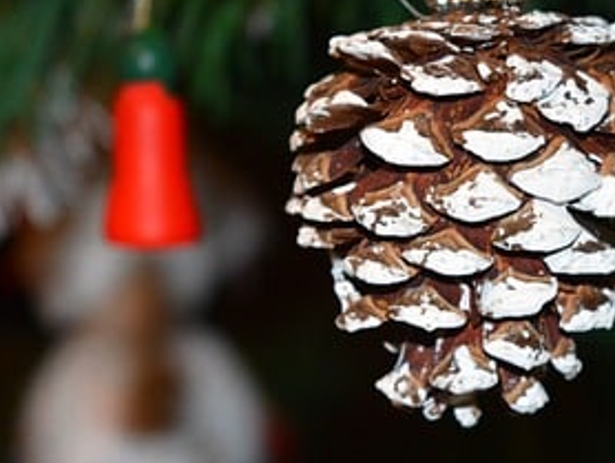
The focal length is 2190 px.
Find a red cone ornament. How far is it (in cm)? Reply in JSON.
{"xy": [149, 156], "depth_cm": 35.9}
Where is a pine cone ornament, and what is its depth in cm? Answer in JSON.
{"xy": [483, 180], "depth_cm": 28.0}
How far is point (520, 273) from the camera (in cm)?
28.4
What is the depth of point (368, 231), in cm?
28.5
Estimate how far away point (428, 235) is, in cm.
28.2
